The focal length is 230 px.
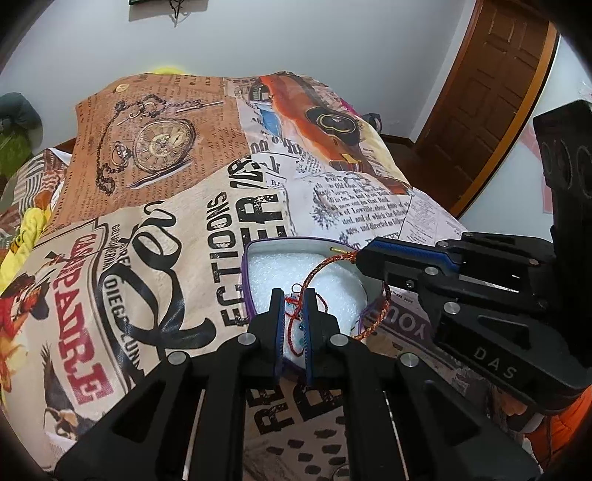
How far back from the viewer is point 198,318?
13.6 centimetres

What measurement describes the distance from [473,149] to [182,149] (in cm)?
190.8

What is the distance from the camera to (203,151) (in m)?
0.34

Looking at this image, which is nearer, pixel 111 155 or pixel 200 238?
pixel 200 238

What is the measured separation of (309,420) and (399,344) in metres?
0.09

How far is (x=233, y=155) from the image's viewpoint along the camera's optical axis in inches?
13.51

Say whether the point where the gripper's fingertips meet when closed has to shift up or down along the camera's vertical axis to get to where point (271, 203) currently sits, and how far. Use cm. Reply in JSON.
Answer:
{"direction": "up", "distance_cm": 6.7}

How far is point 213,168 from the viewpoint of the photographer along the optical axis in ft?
1.09

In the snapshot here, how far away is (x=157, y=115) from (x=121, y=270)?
36.4 centimetres

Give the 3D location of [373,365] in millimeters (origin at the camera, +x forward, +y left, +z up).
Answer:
(64, -25, -42)

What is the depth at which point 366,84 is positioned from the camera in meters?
1.29

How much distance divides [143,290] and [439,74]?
2.28 m

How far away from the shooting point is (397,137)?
1835mm

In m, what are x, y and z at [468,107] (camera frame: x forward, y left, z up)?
(1.173, -1.356, 1.033)

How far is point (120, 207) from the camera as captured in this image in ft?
0.91

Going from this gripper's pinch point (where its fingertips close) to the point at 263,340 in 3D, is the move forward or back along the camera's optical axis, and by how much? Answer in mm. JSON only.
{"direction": "back", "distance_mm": 50}

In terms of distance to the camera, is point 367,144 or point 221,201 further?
point 367,144

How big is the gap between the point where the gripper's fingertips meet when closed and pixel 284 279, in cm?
2.3

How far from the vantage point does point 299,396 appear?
0.386 feet

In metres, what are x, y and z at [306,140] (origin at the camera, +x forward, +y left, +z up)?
(0.470, -0.023, 0.215)

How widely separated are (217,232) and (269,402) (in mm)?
131

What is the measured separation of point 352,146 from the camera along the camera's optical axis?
20.86 inches

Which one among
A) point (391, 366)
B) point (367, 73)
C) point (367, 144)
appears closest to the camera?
point (391, 366)

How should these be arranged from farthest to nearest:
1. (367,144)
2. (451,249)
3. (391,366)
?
(367,144), (451,249), (391,366)

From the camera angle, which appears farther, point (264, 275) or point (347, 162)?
point (347, 162)

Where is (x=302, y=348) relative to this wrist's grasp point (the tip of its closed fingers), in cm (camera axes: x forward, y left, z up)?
(-1.1, -0.3, -2.9)

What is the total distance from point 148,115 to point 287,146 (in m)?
0.30
